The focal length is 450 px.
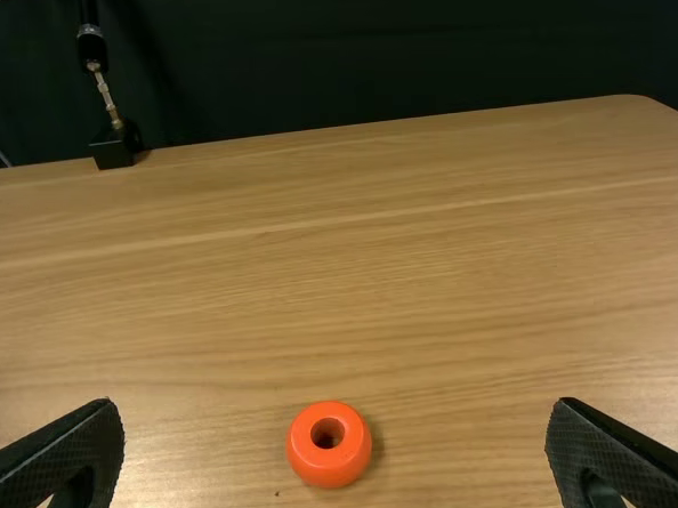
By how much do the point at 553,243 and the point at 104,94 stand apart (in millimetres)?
542

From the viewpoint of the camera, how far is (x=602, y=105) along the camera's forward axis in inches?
22.86

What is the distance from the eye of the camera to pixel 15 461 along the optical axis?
65mm

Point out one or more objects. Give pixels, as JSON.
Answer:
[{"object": "orange ring", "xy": [349, 466]}]

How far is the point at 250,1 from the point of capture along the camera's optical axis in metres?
0.59

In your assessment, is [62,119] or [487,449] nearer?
[487,449]

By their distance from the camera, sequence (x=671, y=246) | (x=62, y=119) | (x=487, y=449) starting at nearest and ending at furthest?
(x=487, y=449) → (x=671, y=246) → (x=62, y=119)

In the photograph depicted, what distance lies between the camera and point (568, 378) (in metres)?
0.26

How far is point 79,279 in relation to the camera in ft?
1.24

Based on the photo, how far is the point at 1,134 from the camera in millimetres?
666

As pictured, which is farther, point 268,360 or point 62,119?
point 62,119

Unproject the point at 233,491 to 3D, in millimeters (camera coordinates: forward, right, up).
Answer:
(222, -54, -121)

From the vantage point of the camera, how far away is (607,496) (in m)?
0.08

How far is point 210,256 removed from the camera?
0.39 meters

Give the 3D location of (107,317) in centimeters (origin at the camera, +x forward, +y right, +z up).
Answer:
(33.4, -17.7, -4.9)

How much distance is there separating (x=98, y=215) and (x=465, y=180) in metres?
0.38

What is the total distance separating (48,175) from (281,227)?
358mm

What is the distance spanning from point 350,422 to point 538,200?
294 mm
